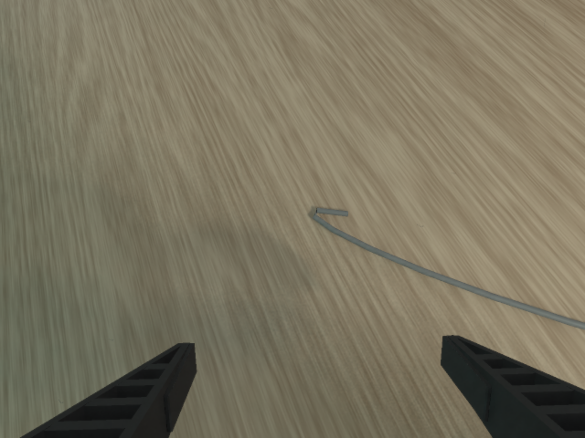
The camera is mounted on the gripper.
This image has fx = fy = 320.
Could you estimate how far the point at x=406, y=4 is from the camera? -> 228 mm
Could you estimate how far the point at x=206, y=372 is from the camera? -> 157 mm
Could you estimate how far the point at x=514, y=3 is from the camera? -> 213 mm
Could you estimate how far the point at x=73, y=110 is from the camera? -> 242 mm
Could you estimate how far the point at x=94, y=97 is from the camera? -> 244 mm
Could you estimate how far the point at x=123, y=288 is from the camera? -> 181 mm
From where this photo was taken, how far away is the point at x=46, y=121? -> 242 mm
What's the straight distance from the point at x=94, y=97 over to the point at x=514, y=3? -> 300 mm
